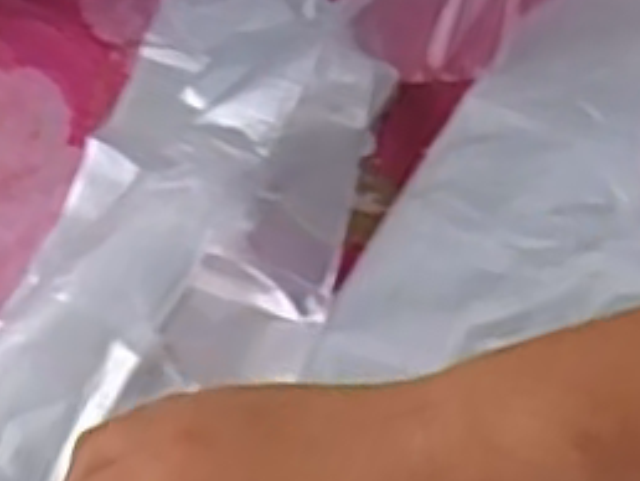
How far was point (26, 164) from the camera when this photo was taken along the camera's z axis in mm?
552

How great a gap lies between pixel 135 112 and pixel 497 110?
0.144 m

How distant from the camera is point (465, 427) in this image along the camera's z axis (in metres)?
0.360

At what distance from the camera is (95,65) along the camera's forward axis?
59.0 centimetres

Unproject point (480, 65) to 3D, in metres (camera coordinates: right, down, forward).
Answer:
(0.064, -0.070, 0.576)

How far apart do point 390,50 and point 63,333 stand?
0.604ft

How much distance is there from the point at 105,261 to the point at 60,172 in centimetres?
7.5

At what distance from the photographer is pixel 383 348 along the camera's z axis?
487mm

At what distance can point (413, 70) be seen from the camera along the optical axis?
1.891ft

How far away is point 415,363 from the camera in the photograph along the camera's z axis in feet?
1.590

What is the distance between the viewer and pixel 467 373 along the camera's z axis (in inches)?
14.81

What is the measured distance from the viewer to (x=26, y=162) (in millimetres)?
553

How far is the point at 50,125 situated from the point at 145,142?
3.9 centimetres

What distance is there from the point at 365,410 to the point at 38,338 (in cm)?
14.8

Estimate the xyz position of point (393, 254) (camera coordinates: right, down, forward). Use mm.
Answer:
(26, 5, 511)

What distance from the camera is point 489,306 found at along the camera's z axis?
1.641ft

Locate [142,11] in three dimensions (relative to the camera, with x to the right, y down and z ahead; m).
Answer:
(-0.077, -0.099, 0.610)
